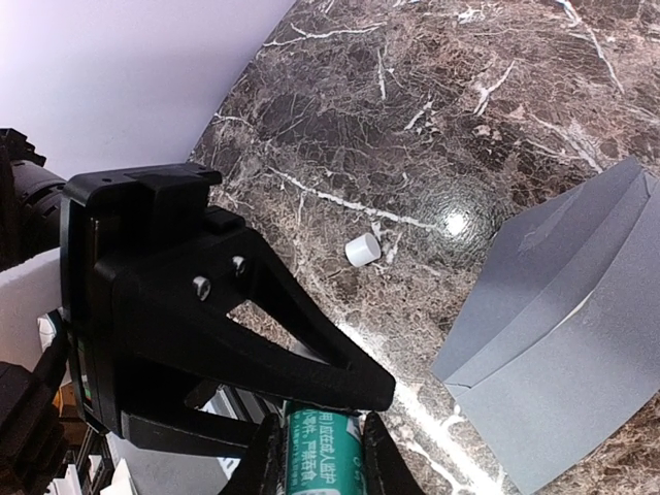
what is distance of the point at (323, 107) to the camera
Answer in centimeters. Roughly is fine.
42 cm
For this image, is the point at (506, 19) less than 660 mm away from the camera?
Yes
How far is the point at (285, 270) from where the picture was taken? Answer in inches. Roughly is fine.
5 in
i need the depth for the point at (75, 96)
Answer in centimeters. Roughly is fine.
49 cm
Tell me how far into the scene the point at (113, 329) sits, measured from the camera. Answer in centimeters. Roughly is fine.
8 cm
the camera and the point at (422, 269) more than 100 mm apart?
Yes
